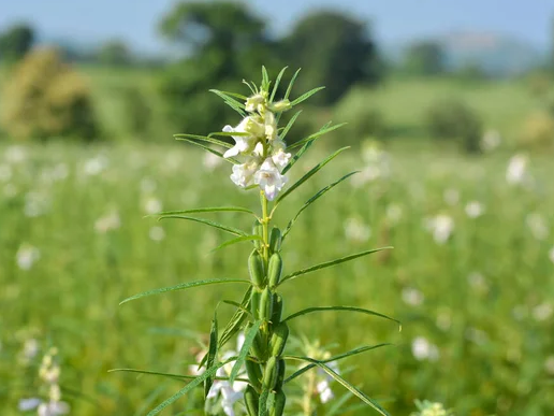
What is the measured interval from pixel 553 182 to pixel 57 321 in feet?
47.2

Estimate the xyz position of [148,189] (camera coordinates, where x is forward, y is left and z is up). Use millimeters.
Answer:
(6710, 1395, 198)

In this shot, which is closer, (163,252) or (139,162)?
(163,252)

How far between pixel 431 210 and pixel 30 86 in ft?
116

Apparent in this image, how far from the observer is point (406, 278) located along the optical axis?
14.9 feet

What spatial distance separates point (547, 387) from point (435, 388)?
0.74 metres

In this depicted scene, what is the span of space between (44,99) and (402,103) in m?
34.5

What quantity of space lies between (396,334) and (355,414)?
3.60 feet

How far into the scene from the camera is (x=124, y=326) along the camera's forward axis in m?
4.00

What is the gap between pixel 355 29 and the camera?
185 ft

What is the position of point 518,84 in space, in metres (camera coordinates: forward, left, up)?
(68.93, -26.94, 13.80)

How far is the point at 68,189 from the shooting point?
7.70m

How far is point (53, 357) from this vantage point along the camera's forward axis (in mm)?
1453

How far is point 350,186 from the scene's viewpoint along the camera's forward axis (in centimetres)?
616

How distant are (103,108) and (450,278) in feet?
169

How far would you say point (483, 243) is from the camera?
5800mm

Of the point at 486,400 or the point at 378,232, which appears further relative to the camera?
the point at 378,232

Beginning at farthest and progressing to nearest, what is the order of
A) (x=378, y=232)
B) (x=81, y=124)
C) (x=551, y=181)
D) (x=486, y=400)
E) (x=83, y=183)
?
(x=81, y=124), (x=551, y=181), (x=83, y=183), (x=378, y=232), (x=486, y=400)

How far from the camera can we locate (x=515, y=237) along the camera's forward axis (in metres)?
4.54

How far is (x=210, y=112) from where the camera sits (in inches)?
1619

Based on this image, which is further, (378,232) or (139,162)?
(139,162)

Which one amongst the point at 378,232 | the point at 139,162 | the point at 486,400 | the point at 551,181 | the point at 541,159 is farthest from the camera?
the point at 541,159

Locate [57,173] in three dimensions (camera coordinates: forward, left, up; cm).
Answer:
(739, 263, 41)
